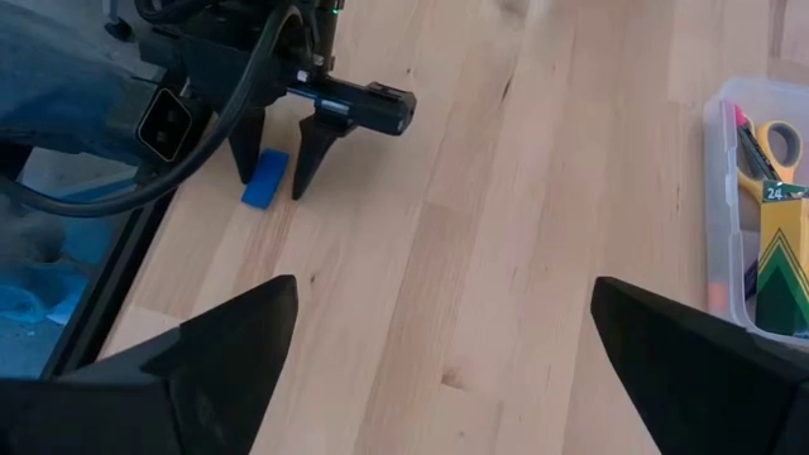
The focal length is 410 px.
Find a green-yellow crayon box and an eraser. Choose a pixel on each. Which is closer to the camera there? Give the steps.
Green-yellow crayon box: at (783, 254), depth ≈ 29.4 cm
Eraser: at (263, 178), depth ≈ 32.5 cm
Comparison: 29.4 < 32.5
Answer: green-yellow crayon box
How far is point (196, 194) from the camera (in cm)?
32.4
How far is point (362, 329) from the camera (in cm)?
30.1
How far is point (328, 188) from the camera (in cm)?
33.0
